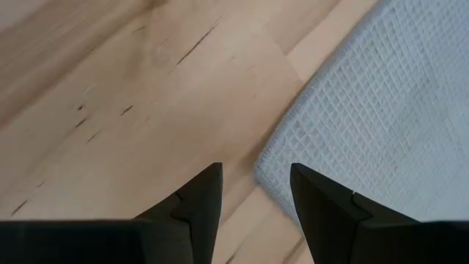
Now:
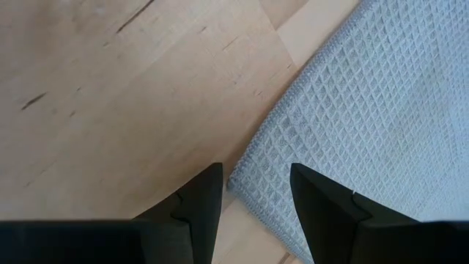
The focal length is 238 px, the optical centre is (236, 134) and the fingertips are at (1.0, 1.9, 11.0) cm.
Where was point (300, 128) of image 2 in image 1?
[308, 129]
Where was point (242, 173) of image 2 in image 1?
[263, 163]
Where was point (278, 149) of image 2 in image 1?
[291, 146]
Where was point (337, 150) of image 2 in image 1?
[342, 149]
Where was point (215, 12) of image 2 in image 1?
[241, 46]
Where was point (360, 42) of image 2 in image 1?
[355, 61]
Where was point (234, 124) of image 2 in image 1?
[255, 125]
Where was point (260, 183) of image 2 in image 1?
[277, 173]
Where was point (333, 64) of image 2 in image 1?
[333, 79]
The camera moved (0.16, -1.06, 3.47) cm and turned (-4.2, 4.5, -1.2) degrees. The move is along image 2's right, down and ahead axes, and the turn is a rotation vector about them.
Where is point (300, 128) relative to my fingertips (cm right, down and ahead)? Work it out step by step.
In image 1: (308, 129)
Lens distortion: small
Without the rotation = (308, 129) rotated by (4.2, -4.5, 1.2) degrees = (289, 113)
Parallax in y = 113 - 128 = -15 px
Pixels from centre = 113 - 134 = -21 px
Depth = (focal length × move down - pixels from centre × move ahead) / parallax = (238 × (-1.06) - (-21) × 3.47) / (-15) = (-252.28 - (-72.87)) / (-15) = -179.41 / (-15) = 12.0 cm
Right of the camera = (x - centre x) × depth / focal length = (300 - 236) × 12.0 / 238 = 3.2 cm
Down from the camera = (y - centre y) × depth / focal length = (128 - 134) × 12.0 / 238 = -0.3 cm
Offset = (right, down, depth) - fingertips = (3.2, -0.3, 12.0) - (1.0, 1.9, 11.0) = (2.2, -2.2, 1.0) cm
Between the fingers? no
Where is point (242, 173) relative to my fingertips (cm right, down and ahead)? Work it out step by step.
In image 1: (263, 163)
Lens distortion: small
Without the rotation = (263, 163) rotated by (4.2, -4.5, 1.2) degrees = (244, 146)
Parallax in y = 146 - 173 = -27 px
Pixels from centre = 146 - 134 = 12 px
Depth = (focal length × move down - pixels from centre × move ahead) / parallax = (238 × (-1.06) - 12 × 3.47) / (-27) = (-252.28 - 41.64) / (-27) = -293.92 / (-27) = 10.9 cm
Right of the camera = (x - centre x) × depth / focal length = (242 - 236) × 10.9 / 238 = 0.3 cm
Down from the camera = (y - centre y) × depth / focal length = (173 - 134) × 10.9 / 238 = 1.8 cm
Offset = (right, down, depth) - fingertips = (0.3, 1.8, 10.9) - (1.0, 1.9, 11.0) = (-0.7, -0.1, -0.1) cm
Between the fingers? yes
